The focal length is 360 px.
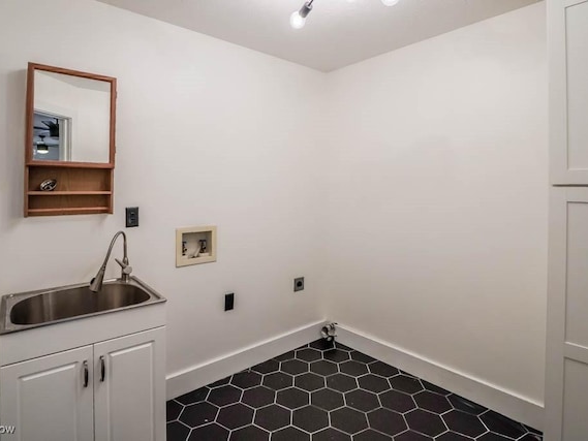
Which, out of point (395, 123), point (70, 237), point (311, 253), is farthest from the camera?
point (311, 253)

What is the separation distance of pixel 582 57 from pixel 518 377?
165cm

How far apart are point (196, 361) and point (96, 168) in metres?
1.34

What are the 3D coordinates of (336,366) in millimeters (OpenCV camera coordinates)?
(310, 1068, 2615)

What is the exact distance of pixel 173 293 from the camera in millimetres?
2205

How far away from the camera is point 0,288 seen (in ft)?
5.41

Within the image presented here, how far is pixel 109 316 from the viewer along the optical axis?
58.3 inches

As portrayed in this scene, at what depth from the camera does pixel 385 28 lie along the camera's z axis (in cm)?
219

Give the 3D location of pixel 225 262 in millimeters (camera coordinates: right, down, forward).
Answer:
(-471, 292, 2448)

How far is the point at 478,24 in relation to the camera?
6.90ft

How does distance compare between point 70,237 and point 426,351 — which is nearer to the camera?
point 70,237

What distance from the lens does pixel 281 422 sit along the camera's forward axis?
197 centimetres

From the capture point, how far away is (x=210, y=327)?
2382mm

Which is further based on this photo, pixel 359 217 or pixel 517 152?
pixel 359 217

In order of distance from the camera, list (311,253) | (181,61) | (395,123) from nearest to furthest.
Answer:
(181,61)
(395,123)
(311,253)

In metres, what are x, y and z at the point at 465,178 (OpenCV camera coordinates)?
(1.05, -0.26, 2.20)

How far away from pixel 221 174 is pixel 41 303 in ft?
4.04

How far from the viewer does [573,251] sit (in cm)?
141

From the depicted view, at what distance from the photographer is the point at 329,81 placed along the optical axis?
3.00 meters

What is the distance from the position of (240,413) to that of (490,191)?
1940mm

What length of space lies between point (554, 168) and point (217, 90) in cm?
190

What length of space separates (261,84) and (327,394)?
7.06 ft
